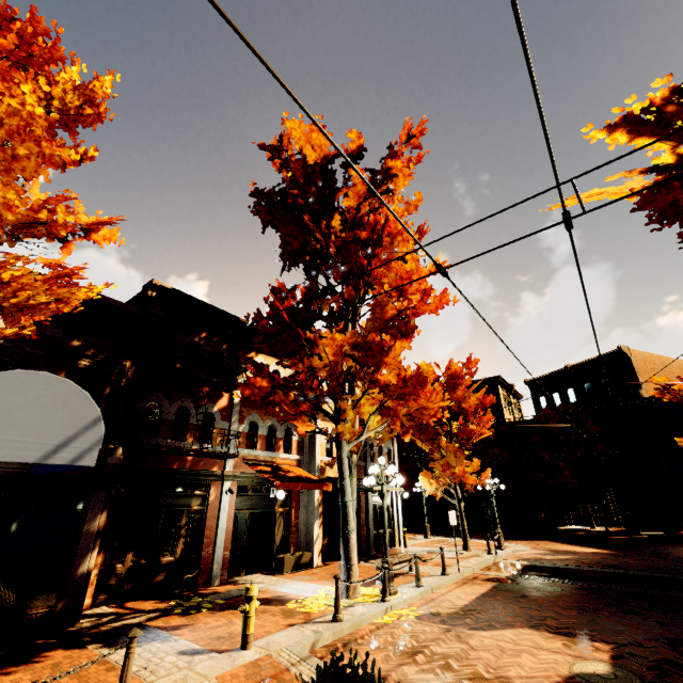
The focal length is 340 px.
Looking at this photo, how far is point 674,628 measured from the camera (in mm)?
7414

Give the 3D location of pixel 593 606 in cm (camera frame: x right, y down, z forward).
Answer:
(657, 690, 889)

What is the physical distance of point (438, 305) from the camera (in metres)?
9.95

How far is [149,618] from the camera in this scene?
791 centimetres

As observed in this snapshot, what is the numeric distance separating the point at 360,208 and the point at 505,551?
17.7 meters

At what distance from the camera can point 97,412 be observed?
550 centimetres

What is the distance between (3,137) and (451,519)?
15.3m

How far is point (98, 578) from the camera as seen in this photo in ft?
29.4

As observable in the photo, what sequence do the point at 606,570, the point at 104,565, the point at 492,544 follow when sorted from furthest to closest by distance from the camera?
the point at 492,544, the point at 606,570, the point at 104,565

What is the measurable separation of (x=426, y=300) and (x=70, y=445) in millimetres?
8690

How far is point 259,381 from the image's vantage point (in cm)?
966

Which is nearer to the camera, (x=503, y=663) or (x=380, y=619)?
(x=503, y=663)

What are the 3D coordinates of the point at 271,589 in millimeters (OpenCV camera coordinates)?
(-2101, 7459, 10266)

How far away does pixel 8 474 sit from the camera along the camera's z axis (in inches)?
285

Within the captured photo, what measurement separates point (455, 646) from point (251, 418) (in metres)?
9.75

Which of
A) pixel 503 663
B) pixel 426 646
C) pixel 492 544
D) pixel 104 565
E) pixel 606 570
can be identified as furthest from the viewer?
pixel 492 544

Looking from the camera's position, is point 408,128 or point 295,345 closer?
point 295,345

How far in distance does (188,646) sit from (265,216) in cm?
1206

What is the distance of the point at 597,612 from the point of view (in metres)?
8.48

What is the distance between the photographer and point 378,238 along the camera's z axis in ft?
32.8

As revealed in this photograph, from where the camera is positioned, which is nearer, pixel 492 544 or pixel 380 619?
pixel 380 619

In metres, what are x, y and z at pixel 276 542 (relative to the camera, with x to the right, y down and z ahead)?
(-2.56, 7.97, 13.52)

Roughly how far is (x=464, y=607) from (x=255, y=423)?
929 cm
